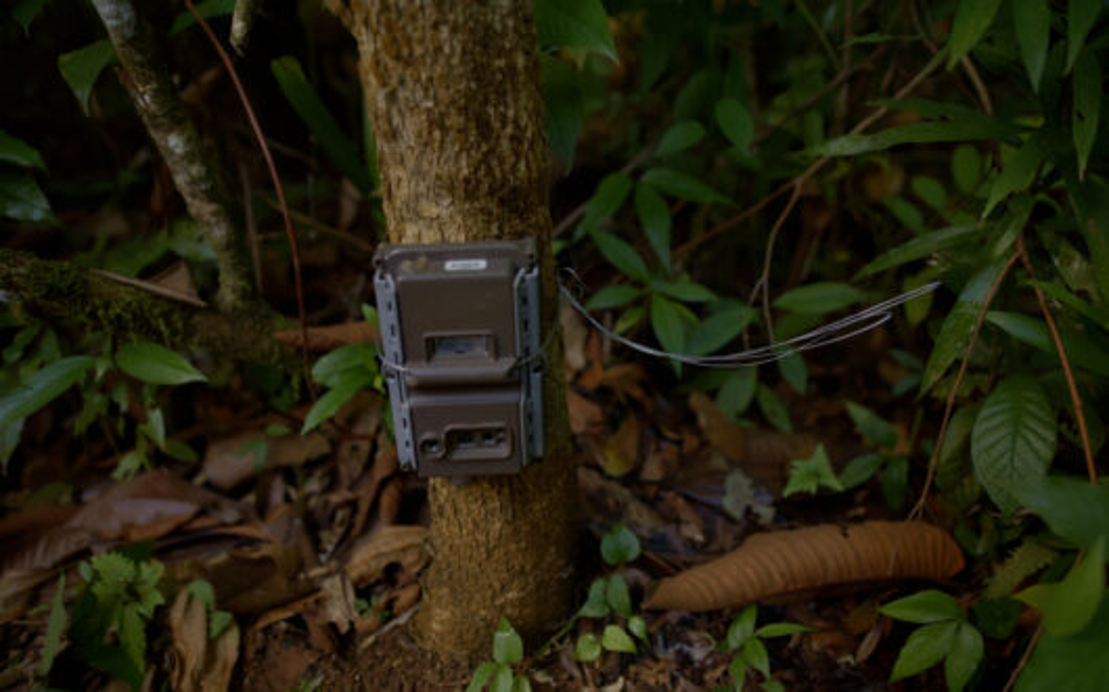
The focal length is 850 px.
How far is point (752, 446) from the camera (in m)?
0.79
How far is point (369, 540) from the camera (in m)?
0.71
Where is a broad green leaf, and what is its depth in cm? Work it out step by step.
Location: (911, 136)
Opposite edges: (806, 151), (1009, 128)
Size in the image = √((1009 − 806)² + (151 − 128)²) = 204 px
Actual size ≈ 13.7 cm
Distance = focal length × actual size / size in the image = 850 × 13.7 / 204 = 57.1 cm
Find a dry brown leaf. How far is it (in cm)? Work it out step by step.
Location: (808, 563)
Opposite edges: (649, 596), (951, 542)
Size in the image = √((951 − 649)² + (596 − 542)²) = 307 px
Actual size ≈ 22.7 cm
Distance = focal length × actual size / size in the image = 850 × 22.7 / 307 = 62.9 cm
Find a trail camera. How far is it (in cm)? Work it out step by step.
Location: (461, 354)
Opposite edges: (450, 245), (473, 475)
Size in the image = √((473 − 450)² + (475 − 245)²) = 231 px
Actual size ≈ 13.2 cm
Distance = focal length × actual size / size in the image = 850 × 13.2 / 231 = 48.6 cm
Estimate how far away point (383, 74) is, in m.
0.46
